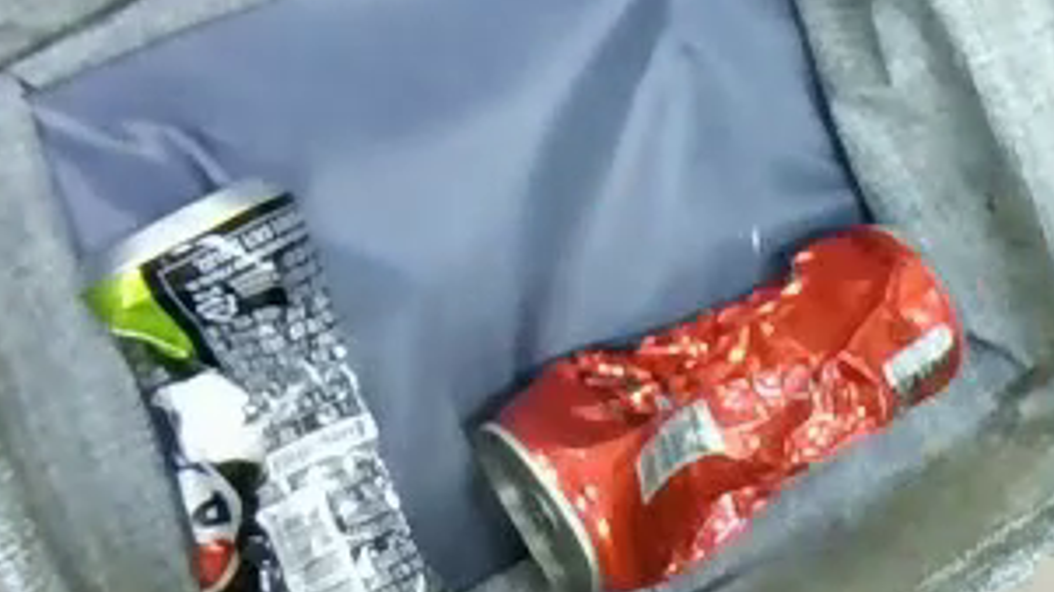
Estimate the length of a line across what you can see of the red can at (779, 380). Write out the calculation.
True size ≈ 12.6 cm
Edges: (516, 524), (944, 290)
Apparent size = √((944 − 516)² + (524 − 290)²) = 488 px
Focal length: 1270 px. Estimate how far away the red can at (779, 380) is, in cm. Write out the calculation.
Depth = focal length × true size / apparent size = 1270 × 12.6 / 488 = 32.8 cm
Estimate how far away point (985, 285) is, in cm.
37.0
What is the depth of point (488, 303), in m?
0.319
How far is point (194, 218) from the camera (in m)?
0.242
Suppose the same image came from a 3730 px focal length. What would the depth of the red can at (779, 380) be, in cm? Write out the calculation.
Depth = focal length × true size / apparent size = 3730 × 12.6 / 488 = 96.3 cm
